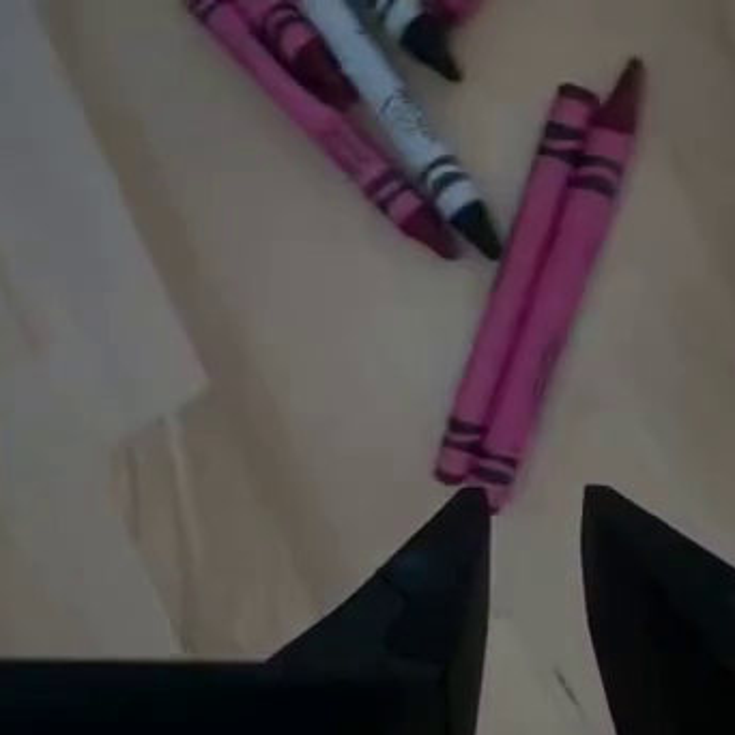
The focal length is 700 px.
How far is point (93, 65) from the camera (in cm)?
17.4
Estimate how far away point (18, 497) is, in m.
0.203
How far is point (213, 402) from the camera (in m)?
0.175
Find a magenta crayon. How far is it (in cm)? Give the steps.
Location: (574, 104)
Edges: (445, 483), (580, 88)
Apparent size = sqrt((580 - 445)^2 + (483 - 88)^2) = 417 px
Actual size ≈ 8.3 cm
Depth = focal length * actual size / apparent size = 700 * 8.3 / 417 = 13.9 cm
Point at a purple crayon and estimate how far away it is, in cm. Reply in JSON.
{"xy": [594, 183], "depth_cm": 13.1}
